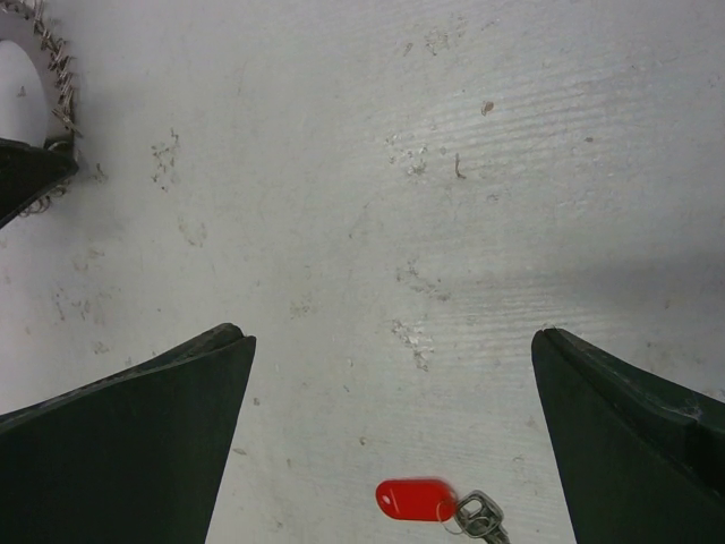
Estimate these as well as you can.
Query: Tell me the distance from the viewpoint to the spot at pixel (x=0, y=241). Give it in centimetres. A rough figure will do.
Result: 43 cm.
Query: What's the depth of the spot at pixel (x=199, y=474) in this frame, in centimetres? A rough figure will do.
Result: 11 cm.
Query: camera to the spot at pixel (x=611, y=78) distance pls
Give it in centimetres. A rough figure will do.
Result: 17 cm.
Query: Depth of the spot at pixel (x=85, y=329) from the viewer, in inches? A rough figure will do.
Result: 16 in.
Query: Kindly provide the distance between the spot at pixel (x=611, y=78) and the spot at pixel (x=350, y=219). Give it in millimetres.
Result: 130 mm.
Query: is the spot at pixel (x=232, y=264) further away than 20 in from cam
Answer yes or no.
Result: No.
